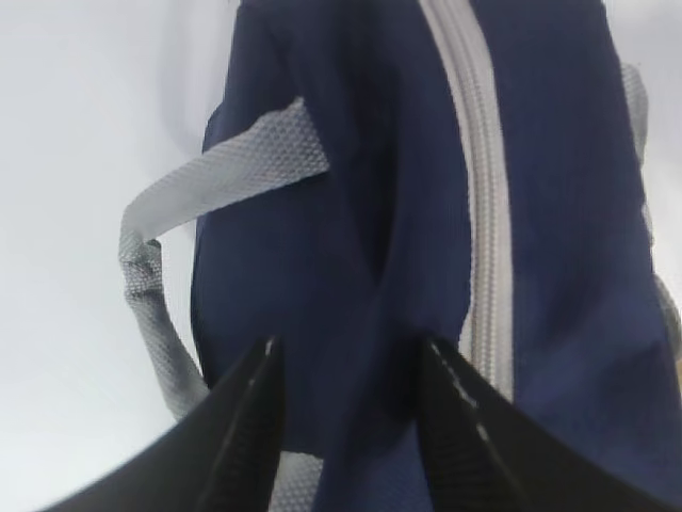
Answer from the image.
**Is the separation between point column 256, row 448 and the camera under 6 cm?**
nope

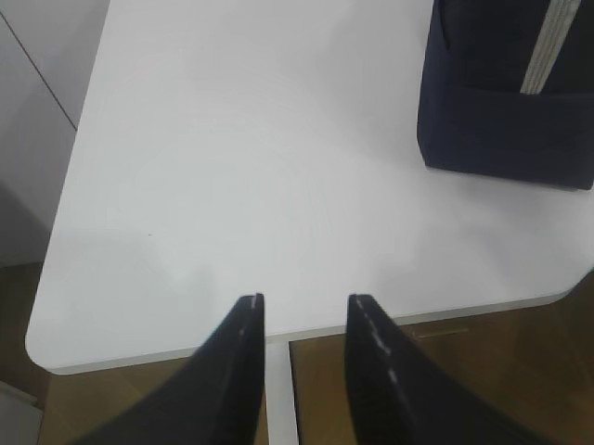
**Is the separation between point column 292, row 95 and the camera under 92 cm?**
yep

